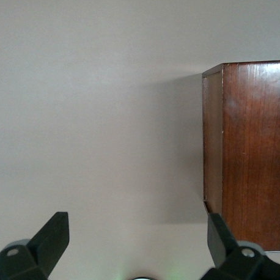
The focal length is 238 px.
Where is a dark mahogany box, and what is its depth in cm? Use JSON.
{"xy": [279, 152], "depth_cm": 40.1}
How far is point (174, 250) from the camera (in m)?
0.68
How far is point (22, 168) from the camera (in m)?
0.66
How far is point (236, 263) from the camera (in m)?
0.10
